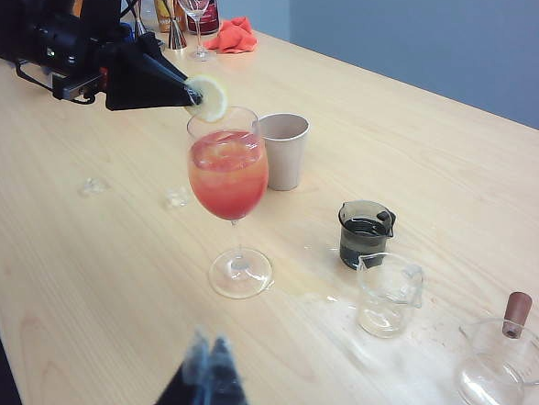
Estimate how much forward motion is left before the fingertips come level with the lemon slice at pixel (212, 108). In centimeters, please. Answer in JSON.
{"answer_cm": 30.5}
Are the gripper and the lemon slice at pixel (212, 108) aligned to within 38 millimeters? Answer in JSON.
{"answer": false}
